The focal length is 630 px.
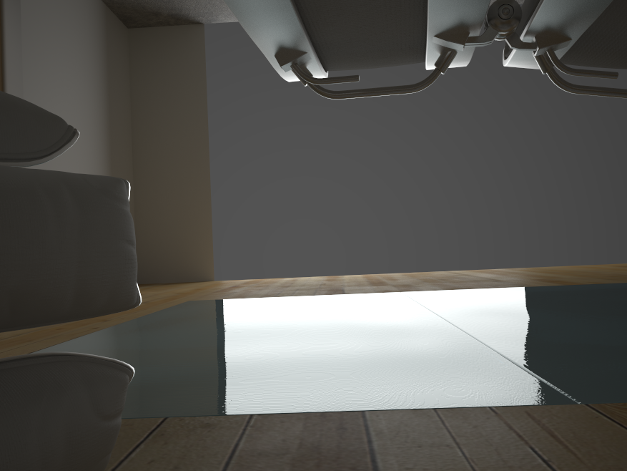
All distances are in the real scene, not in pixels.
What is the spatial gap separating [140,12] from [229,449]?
562cm

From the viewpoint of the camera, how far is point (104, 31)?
17.7 feet

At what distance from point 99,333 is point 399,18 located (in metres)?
1.82

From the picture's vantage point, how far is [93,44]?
5129 mm

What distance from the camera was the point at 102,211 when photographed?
51cm

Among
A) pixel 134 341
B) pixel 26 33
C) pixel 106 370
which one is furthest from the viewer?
pixel 26 33

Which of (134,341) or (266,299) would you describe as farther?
(266,299)

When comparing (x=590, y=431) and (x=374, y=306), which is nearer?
(x=590, y=431)

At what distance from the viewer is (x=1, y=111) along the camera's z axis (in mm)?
550

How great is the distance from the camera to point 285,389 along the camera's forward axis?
1039 mm

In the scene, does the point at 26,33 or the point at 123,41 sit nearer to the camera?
the point at 26,33

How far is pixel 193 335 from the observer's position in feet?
5.98

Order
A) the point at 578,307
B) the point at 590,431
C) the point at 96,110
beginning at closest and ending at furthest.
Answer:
the point at 590,431, the point at 578,307, the point at 96,110

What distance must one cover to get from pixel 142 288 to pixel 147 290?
43 cm

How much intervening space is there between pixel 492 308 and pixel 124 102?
4598mm

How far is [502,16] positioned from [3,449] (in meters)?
0.44

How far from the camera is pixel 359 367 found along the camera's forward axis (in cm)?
121

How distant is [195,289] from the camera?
4.50m

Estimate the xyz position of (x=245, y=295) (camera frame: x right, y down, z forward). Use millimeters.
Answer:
(-379, 337, 3526)

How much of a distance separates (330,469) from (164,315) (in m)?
1.97

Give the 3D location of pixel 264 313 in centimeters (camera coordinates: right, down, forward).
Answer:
(-18, 30, 239)

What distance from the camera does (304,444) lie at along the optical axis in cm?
74

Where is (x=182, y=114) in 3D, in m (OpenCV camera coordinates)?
(-1.24, -1.15, 6.00)
